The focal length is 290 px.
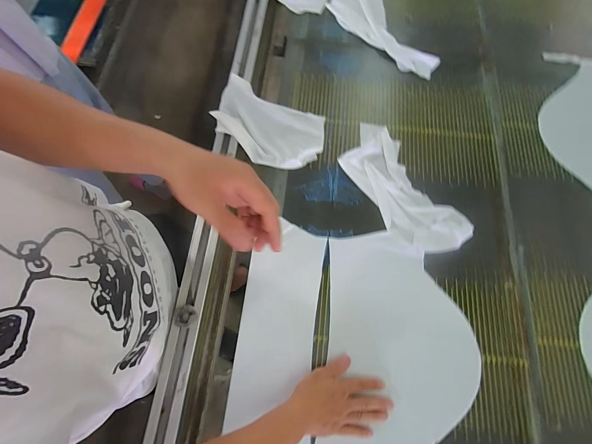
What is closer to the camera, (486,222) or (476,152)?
(486,222)

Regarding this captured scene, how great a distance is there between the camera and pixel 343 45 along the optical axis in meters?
0.819

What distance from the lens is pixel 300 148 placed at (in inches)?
26.82

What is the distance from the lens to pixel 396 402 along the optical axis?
53.4 cm

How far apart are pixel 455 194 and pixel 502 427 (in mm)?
440

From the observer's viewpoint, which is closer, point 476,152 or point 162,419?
point 162,419

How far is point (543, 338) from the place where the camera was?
560 millimetres

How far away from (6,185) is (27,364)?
14.4 centimetres

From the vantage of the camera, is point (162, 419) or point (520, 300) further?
point (520, 300)

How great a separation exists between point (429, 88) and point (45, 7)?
7.175 ft

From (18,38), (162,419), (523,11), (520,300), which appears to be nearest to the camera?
(162,419)

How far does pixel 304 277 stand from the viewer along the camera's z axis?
0.595 m

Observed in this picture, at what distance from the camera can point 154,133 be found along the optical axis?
30.7 cm

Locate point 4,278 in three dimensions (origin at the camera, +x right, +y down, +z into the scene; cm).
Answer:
(-21.1, 4.1, 21.3)

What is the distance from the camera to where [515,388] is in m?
0.531

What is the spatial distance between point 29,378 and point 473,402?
62.5 centimetres

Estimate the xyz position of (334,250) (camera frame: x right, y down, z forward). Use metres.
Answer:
(0.080, 0.059, 0.613)

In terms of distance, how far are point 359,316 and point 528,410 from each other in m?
0.326

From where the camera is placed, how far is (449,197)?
2.126ft

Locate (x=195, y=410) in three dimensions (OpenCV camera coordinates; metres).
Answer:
(-0.175, 0.329, 0.511)

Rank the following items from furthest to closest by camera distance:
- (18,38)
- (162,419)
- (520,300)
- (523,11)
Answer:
(523,11) > (18,38) > (520,300) > (162,419)

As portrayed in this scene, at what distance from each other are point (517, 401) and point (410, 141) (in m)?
0.564

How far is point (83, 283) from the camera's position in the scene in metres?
0.279
